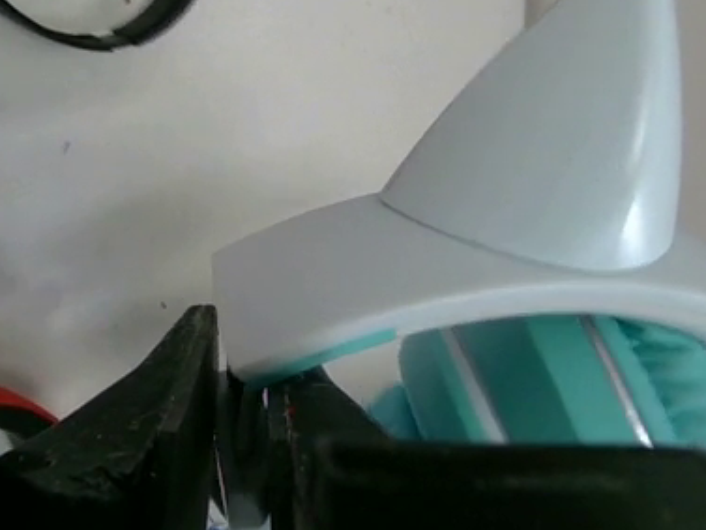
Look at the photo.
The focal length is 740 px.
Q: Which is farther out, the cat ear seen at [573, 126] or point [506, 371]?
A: point [506, 371]
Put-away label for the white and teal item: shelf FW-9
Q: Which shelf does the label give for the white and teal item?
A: The label gives shelf FW-9.
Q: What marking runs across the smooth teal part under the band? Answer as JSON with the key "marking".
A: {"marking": "silvery stripes"}
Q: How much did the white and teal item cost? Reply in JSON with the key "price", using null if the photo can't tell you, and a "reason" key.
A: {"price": null, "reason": "The photo does not show what the item cost."}
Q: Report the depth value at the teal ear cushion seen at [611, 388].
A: 12.0 centimeters
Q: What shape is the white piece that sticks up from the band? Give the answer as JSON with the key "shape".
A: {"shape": "pointed, like a cat ear"}
